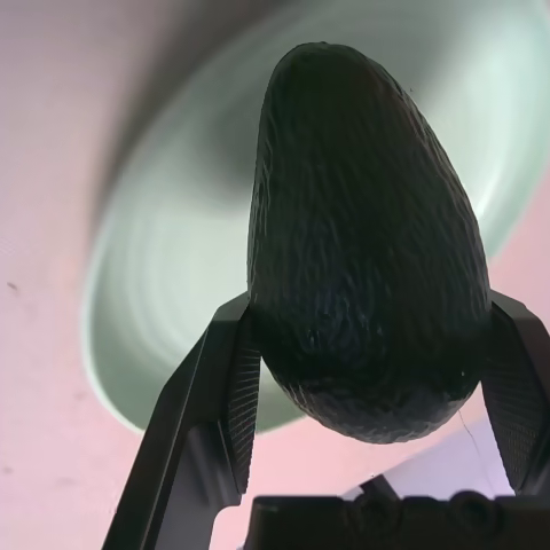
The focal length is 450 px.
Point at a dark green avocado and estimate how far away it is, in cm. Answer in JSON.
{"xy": [368, 285], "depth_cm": 8.9}
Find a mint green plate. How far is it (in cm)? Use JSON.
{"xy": [480, 63], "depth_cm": 15.3}
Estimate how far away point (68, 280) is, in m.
0.131
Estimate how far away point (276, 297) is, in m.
0.097
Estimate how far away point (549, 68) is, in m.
0.164
